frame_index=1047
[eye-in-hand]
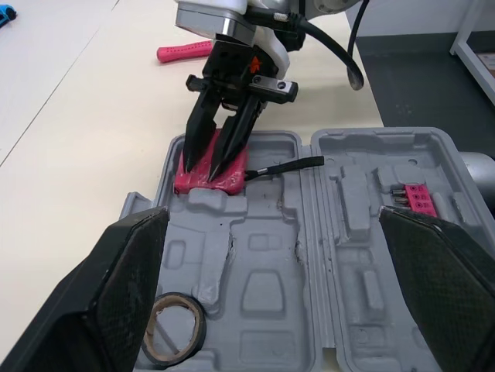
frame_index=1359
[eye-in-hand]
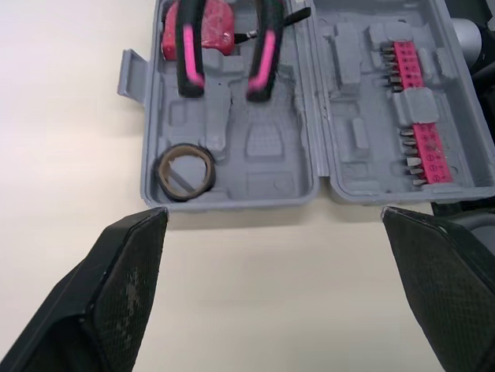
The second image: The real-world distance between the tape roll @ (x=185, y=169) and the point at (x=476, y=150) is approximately 0.21 meters.
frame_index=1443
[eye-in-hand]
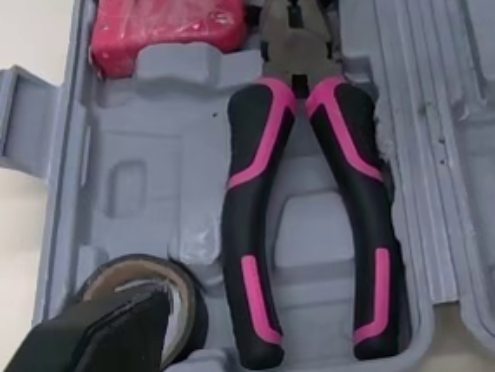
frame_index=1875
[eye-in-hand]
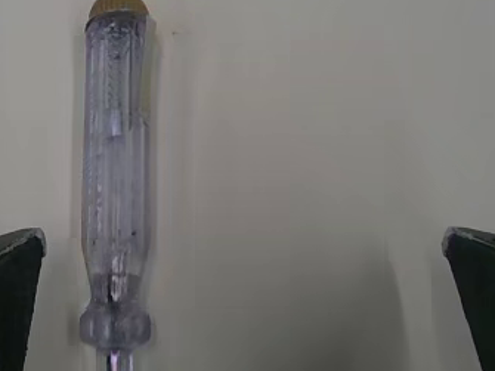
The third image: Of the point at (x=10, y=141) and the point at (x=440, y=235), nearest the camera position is the point at (x=440, y=235).
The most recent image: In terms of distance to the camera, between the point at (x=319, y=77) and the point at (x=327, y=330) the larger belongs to the point at (x=319, y=77).
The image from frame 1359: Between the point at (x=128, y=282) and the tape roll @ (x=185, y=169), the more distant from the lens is the tape roll @ (x=185, y=169).
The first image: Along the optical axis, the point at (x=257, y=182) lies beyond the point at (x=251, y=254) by 0.04 meters.
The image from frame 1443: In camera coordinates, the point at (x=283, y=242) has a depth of 0.23 meters.
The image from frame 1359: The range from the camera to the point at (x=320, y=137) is 0.22 meters.
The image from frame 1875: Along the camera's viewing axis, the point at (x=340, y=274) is 0.12 meters out.
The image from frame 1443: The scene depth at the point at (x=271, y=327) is 0.20 meters.
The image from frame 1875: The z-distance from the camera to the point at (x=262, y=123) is 0.13 meters.
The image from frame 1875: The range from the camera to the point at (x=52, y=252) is 0.12 meters.
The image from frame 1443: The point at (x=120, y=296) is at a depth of 0.09 meters.
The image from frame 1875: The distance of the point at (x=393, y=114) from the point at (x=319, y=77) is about 0.02 meters.
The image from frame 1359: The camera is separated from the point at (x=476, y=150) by 0.22 meters.
